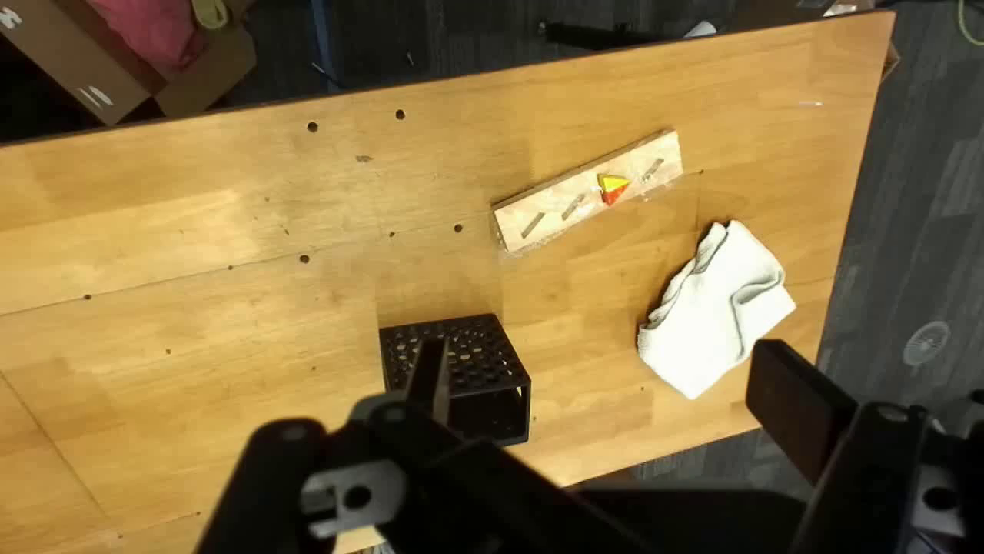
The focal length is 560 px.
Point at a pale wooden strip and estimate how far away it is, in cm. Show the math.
Position in the image: (553, 211)
Endpoints: (498, 232), (679, 151)
Size in the image = √((679 − 498)² + (232 − 151)²) = 198 px
Physical size ≈ 21.7 cm
Distance from the camera = focal length × physical size ÷ size in the image = 560 × 21.7 ÷ 198 = 61.4 cm
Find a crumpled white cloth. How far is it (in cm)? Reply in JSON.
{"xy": [710, 316], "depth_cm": 73.6}
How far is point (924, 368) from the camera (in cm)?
252.6
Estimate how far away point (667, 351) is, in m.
0.74
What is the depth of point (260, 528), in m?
0.08
